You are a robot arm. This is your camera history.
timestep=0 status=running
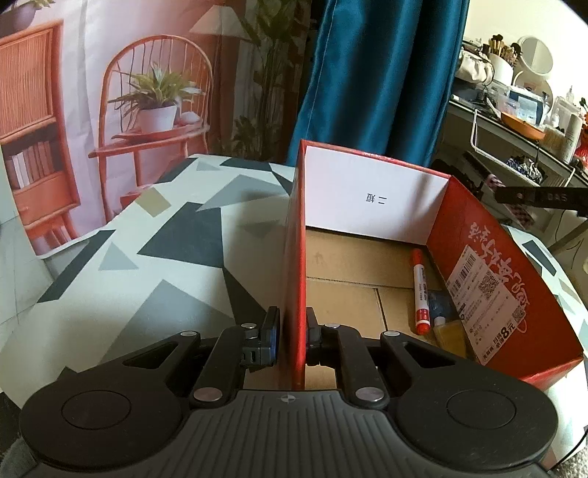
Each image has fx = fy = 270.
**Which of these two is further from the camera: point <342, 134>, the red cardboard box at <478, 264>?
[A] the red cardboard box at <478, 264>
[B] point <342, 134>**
[B]

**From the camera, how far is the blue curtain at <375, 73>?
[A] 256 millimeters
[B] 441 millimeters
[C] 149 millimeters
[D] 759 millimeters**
[B]

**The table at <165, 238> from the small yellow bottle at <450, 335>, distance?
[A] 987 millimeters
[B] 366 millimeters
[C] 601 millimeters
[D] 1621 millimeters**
[B]

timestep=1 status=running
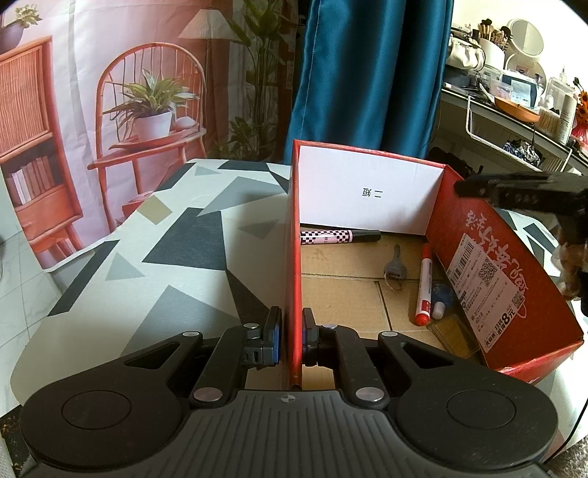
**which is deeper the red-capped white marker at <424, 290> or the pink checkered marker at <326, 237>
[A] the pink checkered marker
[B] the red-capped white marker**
[A]

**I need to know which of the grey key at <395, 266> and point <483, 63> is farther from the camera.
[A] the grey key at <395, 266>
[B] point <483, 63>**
[B]

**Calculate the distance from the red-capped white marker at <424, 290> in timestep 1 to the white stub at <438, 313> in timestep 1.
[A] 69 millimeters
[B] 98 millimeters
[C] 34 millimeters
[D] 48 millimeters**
[C]

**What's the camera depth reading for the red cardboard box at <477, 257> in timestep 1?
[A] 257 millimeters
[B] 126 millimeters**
[A]

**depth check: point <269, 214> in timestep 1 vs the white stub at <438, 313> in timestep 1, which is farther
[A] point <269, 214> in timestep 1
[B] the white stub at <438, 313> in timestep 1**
[A]

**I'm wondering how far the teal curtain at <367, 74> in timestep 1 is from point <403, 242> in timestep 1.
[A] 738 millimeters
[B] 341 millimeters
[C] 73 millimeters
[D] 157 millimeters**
[B]

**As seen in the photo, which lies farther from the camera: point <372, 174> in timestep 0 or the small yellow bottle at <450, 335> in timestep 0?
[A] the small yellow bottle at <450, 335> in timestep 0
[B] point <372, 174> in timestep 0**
[B]

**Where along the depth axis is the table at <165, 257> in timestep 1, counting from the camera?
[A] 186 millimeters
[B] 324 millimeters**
[B]

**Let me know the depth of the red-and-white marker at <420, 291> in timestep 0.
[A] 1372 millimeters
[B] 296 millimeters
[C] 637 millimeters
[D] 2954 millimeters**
[B]

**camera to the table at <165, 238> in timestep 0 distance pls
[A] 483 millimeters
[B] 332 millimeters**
[B]

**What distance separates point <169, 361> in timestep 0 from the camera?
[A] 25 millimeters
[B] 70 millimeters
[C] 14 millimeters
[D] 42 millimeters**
[B]

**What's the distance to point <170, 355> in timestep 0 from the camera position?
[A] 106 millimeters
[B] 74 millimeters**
[B]

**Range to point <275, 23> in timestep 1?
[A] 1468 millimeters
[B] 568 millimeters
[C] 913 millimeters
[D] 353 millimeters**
[C]

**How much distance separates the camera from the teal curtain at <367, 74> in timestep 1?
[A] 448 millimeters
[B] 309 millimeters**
[A]

